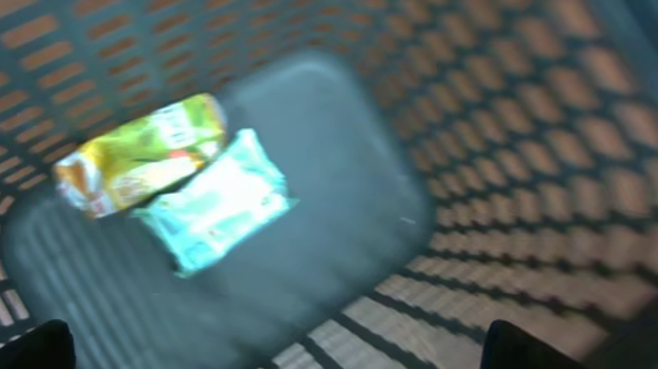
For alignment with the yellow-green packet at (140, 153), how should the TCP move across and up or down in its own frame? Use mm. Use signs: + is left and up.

(+103, -48)

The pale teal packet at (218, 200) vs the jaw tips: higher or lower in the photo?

higher

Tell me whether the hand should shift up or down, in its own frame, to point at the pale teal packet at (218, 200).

down

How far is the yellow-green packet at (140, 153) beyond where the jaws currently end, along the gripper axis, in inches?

9.8

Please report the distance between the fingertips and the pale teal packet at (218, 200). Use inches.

10.6

